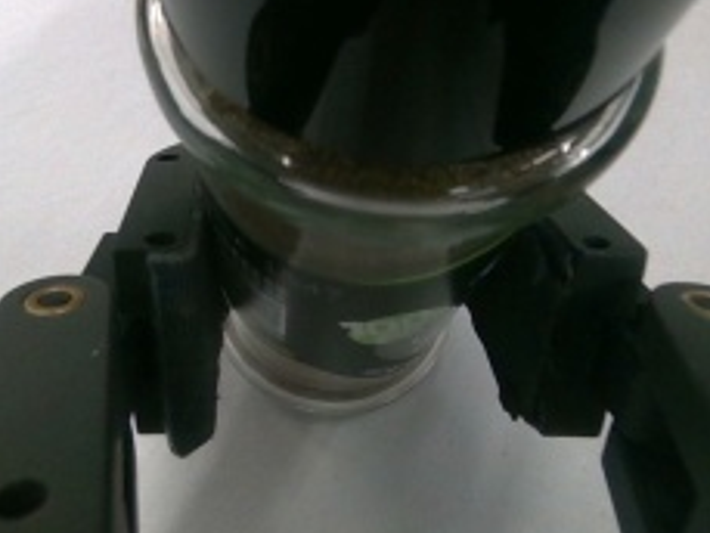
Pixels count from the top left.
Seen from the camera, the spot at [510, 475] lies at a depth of 11.7 centimetres.
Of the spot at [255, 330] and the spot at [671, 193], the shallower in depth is the spot at [255, 330].
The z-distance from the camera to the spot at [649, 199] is 14.1 centimetres.
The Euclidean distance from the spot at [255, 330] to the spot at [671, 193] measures 9.9 centimetres.
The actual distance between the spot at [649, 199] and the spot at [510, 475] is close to 6.4 centimetres.
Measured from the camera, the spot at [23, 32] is 14.5 centimetres away.
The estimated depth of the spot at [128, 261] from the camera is 6.2 centimetres.
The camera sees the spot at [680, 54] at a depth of 15.8 centimetres.
